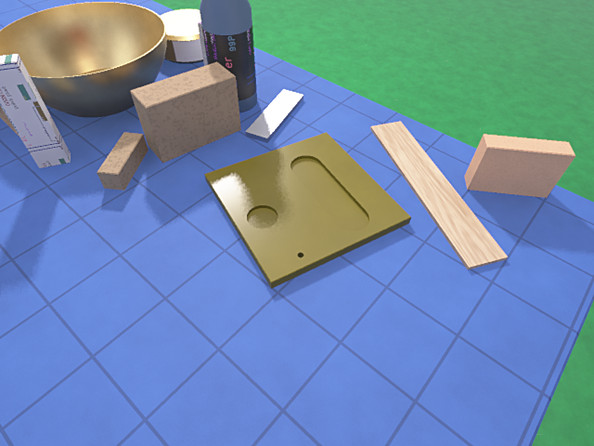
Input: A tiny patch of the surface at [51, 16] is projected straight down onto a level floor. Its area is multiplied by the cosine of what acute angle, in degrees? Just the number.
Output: 81
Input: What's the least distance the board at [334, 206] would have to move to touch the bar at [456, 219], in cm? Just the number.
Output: 2.1
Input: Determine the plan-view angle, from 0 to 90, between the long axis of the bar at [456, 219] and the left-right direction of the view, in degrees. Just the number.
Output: 73
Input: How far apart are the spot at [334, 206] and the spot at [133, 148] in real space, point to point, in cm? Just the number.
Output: 19.0
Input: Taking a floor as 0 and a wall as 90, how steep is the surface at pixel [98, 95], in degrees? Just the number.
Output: 65
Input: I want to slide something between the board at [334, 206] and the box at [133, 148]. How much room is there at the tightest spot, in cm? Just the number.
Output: 6.7
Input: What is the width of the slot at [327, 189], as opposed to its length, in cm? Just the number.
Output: 3.0
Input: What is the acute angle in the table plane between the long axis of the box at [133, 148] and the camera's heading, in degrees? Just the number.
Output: 6
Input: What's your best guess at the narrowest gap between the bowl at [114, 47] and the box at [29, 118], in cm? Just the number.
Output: 2.4
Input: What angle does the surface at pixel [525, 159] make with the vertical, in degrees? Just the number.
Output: 0
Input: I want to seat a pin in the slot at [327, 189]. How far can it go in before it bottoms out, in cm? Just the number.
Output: 0.4
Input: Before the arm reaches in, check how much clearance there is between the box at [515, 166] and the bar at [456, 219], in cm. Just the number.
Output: 1.4
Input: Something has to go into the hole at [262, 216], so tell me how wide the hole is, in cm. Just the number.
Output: 2.6
